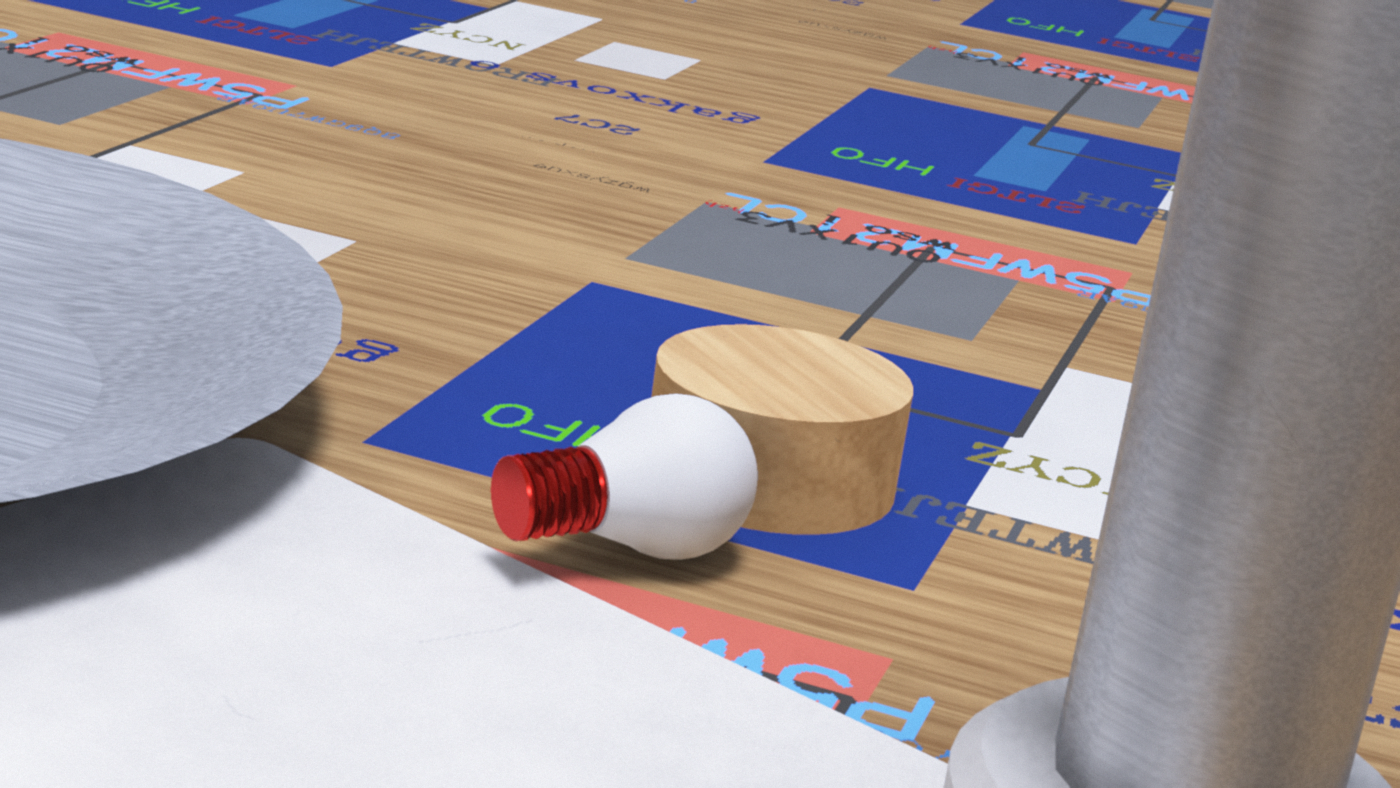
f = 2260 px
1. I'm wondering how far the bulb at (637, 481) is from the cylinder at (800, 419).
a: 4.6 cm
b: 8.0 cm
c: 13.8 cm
a
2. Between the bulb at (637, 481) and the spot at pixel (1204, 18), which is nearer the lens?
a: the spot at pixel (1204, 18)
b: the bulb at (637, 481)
b
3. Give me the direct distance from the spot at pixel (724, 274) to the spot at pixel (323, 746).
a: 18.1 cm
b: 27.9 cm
b
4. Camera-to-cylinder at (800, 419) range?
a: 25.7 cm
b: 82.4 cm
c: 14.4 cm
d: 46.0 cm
d
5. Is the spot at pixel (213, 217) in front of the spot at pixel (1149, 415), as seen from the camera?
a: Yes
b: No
b
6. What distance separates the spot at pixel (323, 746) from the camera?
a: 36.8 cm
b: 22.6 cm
a
